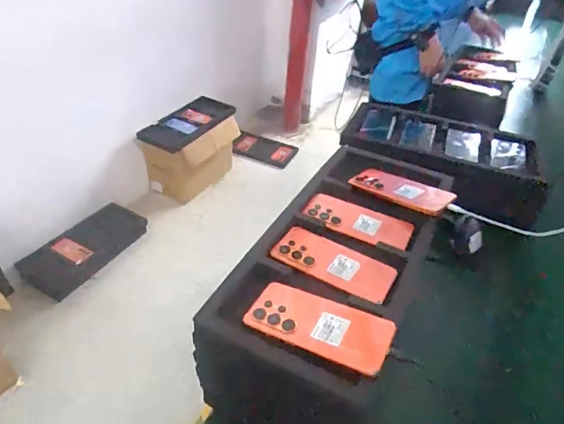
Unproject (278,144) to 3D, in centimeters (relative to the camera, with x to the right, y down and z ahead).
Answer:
(-1.8, -39.6, 241.9)

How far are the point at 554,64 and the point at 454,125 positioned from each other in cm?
89.0

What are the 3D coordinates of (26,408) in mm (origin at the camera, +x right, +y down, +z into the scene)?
(-795, 609, 1291)

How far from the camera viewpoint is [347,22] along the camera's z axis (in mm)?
1923

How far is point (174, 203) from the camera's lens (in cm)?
200.8

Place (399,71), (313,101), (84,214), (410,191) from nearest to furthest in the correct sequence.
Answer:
(410,191) → (399,71) → (84,214) → (313,101)

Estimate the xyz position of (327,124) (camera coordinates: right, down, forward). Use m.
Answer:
(0.320, -0.610, 2.902)

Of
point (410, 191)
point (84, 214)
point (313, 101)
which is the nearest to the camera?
point (410, 191)

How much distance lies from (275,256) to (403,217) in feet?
0.734

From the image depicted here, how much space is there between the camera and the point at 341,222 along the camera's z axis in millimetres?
649

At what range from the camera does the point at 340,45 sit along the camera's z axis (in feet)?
6.873

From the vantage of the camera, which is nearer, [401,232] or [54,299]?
[401,232]

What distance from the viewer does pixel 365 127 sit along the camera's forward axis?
1099mm

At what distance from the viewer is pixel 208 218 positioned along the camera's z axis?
2.003 metres

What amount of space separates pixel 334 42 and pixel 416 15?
0.761 m

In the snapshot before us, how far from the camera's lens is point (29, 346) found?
1.442m

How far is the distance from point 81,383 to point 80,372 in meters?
0.044

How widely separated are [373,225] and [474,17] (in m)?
1.455

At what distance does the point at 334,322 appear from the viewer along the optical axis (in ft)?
1.608

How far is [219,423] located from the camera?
54.3cm

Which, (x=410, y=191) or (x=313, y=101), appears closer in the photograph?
(x=410, y=191)

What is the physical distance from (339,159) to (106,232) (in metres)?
1.229
